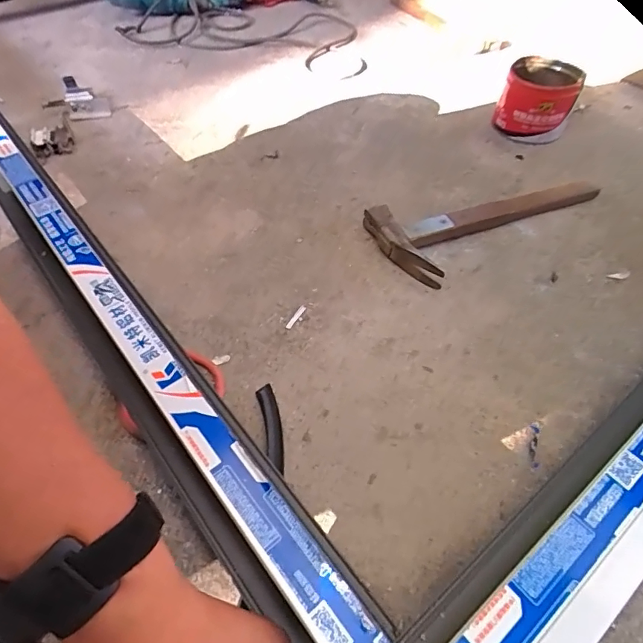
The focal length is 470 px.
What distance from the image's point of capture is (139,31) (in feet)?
3.949

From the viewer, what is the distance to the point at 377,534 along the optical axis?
0.384 meters

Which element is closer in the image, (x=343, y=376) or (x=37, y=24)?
(x=343, y=376)

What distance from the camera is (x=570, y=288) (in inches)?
21.55

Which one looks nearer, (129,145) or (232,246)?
(232,246)

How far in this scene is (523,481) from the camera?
407mm

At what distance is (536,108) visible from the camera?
0.689m

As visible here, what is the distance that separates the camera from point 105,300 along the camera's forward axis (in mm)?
409

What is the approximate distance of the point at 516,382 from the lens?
0.471m

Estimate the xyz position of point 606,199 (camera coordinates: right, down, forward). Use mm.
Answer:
(382, -163, 633)

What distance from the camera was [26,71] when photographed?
101.0cm

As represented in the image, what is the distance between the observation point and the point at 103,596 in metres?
0.210

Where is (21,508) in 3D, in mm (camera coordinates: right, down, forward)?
(-125, 78, 197)

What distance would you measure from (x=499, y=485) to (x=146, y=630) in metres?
0.301

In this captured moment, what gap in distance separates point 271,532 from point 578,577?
17.9cm

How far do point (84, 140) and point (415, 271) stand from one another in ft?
2.065

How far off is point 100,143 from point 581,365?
806mm

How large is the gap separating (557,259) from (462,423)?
0.881 ft

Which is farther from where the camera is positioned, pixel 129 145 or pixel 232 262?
pixel 129 145

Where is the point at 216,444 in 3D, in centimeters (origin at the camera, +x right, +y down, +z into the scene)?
(-7.2, 8.4, 32.2)

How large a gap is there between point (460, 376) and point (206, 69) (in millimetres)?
1014

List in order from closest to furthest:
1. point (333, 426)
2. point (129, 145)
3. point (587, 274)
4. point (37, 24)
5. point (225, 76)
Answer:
point (333, 426) → point (587, 274) → point (129, 145) → point (225, 76) → point (37, 24)

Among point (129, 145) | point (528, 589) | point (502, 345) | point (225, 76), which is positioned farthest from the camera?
point (225, 76)
